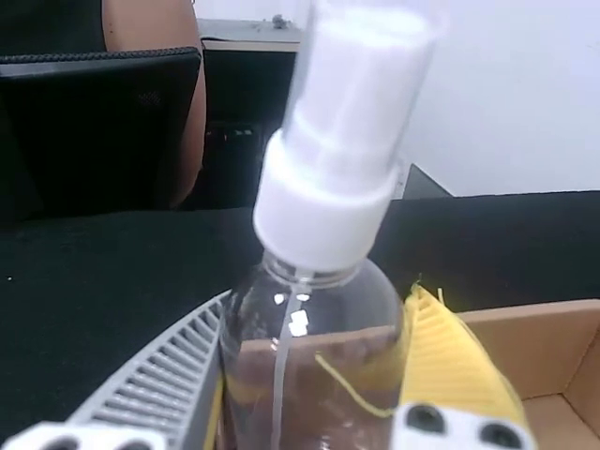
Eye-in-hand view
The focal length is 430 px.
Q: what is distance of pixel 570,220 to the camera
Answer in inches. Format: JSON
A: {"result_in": 13.7}
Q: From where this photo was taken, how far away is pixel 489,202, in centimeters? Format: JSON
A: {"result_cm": 37.0}
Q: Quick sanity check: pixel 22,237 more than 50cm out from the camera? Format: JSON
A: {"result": false}
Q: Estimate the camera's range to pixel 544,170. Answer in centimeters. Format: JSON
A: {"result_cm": 86.1}
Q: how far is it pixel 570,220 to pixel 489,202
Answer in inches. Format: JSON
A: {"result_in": 2.4}
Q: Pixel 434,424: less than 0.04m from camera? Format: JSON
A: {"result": false}
